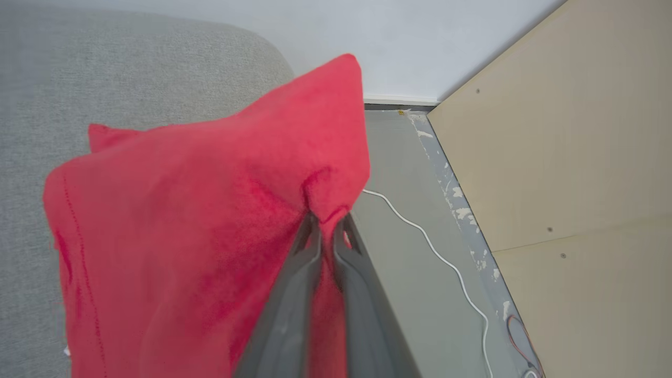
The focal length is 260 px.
I'd like the distance from the camera to the spot at pixel x=475, y=18. (Unit: cm) Leave out the unit.

56.2

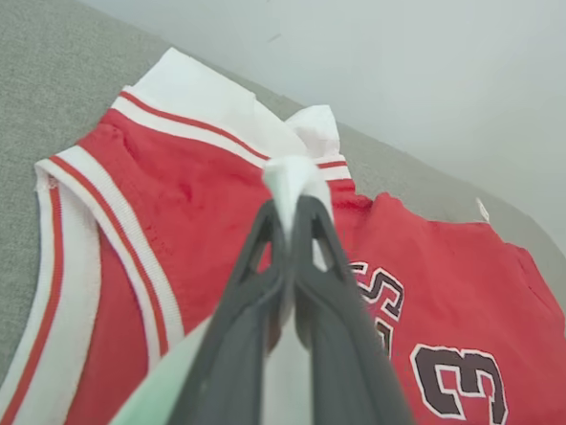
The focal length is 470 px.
I'd like the distance from the camera to the spot at pixel x=514, y=341. (Unit: cm) Leave out the unit.

35.4

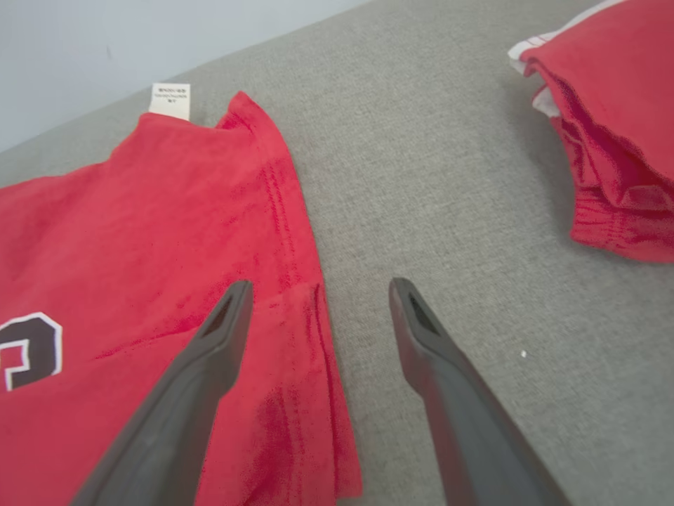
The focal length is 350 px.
I'd like the distance from the camera to the spot at pixel x=597, y=199. (Unit: cm) Leave out the unit.

14.3

